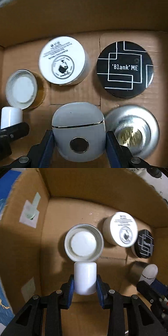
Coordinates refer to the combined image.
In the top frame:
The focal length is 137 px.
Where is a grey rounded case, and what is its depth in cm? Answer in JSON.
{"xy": [78, 130], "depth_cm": 10.5}
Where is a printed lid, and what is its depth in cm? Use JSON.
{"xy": [61, 60], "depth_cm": 16.8}
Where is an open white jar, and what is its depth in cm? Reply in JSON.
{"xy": [22, 89], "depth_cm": 19.7}
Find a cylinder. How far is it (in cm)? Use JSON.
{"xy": [11, 118], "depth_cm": 16.2}
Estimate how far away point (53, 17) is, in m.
0.16
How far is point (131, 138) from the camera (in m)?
0.13
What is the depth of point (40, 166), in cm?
7.1
